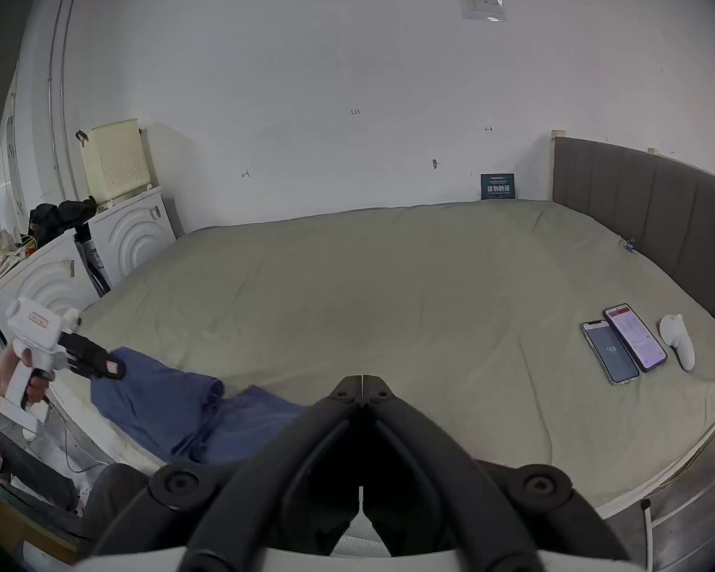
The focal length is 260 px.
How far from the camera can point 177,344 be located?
0.497 m

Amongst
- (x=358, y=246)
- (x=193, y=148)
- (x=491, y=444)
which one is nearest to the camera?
(x=491, y=444)

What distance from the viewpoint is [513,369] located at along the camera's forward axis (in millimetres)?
341

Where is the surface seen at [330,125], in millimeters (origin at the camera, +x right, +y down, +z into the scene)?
(-129, -738, 1048)

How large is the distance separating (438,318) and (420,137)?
923mm

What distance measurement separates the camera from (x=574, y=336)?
352mm

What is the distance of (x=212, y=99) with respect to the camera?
1011mm

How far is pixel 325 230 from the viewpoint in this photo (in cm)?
97.8

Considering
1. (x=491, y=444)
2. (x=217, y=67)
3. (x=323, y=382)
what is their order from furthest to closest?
(x=217, y=67), (x=323, y=382), (x=491, y=444)

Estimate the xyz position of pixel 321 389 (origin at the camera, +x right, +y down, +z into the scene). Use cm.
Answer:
(-5.4, 15.9, 37.8)

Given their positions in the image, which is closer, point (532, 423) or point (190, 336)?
point (532, 423)

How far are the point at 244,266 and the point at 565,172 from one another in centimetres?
131.7

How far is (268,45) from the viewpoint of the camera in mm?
841

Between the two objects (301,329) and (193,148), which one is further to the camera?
(193,148)

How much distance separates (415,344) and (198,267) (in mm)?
833

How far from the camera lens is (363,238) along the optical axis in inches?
33.61

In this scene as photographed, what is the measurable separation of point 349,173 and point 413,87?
50.6 cm

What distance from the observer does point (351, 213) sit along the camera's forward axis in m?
1.137

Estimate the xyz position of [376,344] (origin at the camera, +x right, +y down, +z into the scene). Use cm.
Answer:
(3.2, 10.1, 44.2)

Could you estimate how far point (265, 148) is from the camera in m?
1.142

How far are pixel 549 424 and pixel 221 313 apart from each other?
2.212ft

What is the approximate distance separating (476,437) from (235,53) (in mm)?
1666

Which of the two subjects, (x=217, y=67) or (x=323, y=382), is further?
(x=217, y=67)
